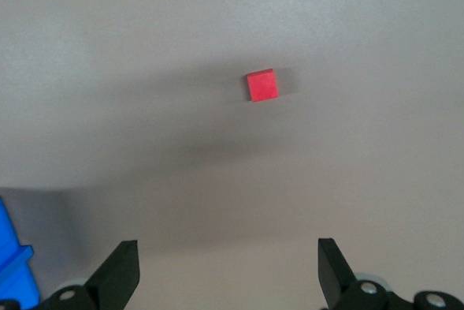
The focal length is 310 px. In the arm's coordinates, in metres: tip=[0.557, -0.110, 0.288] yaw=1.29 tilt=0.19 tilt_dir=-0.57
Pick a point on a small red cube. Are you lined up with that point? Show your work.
Small red cube: at (262, 86)
Spot straight below the gripper: (250, 116)
Gap right in the picture ≈ 0.019 m
Gap up in the picture ≈ 0.047 m
Picture right, in the arm's axes = (cos(yaw), sin(yaw)) = (cos(1.29), sin(1.29)) = (0.277, 0.961)
Picture up, in the arm's axes = (-sin(yaw), cos(yaw)) = (-0.961, 0.277)
Move = gap right * picture right + gap up * picture up = 0.019 * (0.277, 0.961) + 0.047 * (-0.961, 0.277) = (-0.040, 0.031) m
Goal = tip + move = (0.557, -0.110) + (-0.040, 0.031) = (0.517, -0.079) m
Length of the move = sqrt((-0.040)^2 + 0.031^2) = 0.051 m
Lined up (within 0.02 m)? 0.051 >= 0.02, so no
